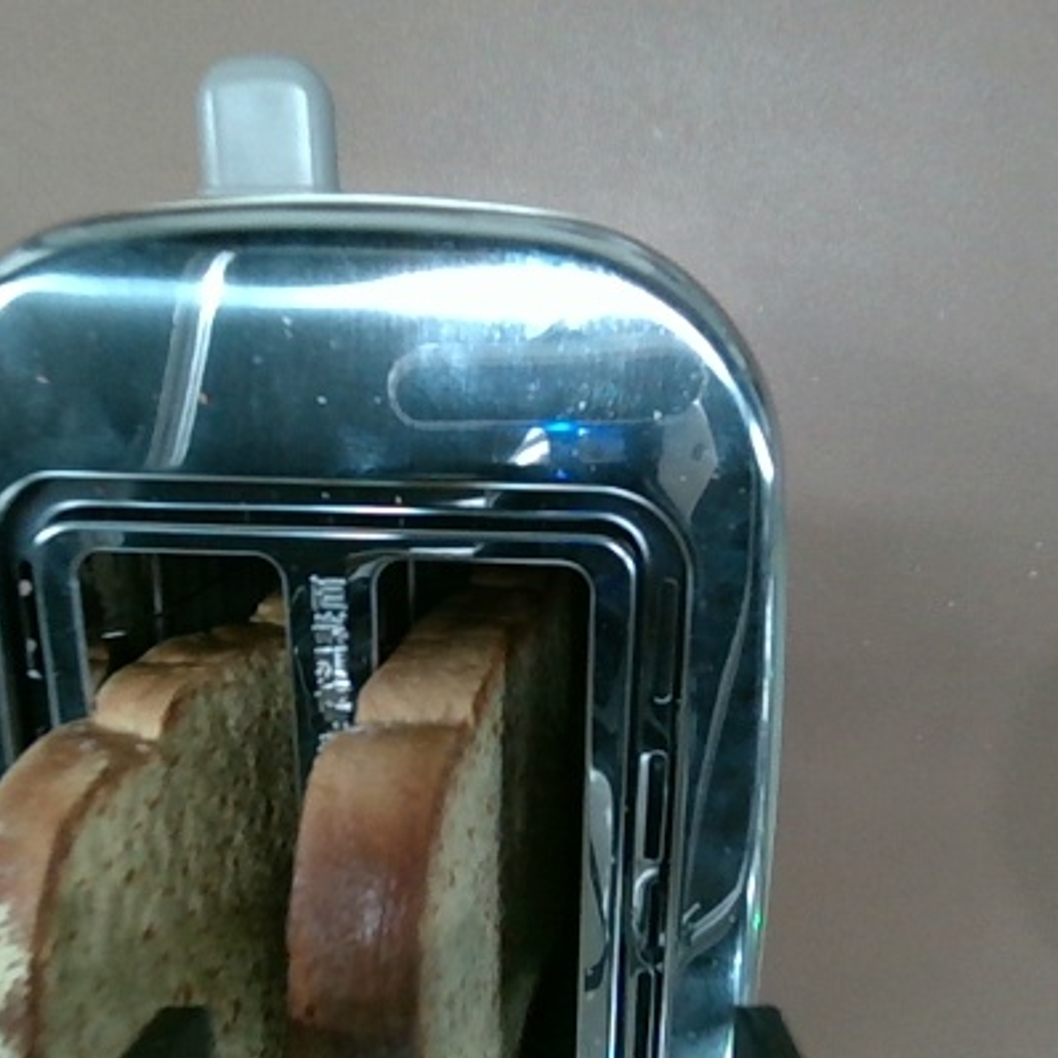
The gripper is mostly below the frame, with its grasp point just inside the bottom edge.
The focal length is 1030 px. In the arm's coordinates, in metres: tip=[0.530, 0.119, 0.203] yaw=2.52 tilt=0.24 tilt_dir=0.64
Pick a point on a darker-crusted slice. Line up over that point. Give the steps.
Darker-crusted slice: pixel (408, 958)
Where the gripper would land: (471, 1030)
Error right in the image ≈ -0.005 m
Error up in the image ≈ 0.023 m
Image right, in the arm's axes = (cos(yaw), sin(yaw)) = (cos(2.52), sin(2.52)) = (-0.813, 0.582)
Image up, in the arm's axes = (-sin(yaw), cos(yaw)) = (-0.582, -0.813)
Move = error right × image right + error up × image up = -0.005 × (-0.813, 0.582) + 0.023 × (-0.582, -0.813) = (-0.009, -0.022) m
Goal = tip + move = (0.530, 0.119) + (-0.009, -0.022) = (0.521, 0.097) m
Length of the move = √((-0.009)² + (-0.022)²) = 0.024 m
Lined up before moving (within 0.02 m)? 0.024 ≥ 0.02, so no
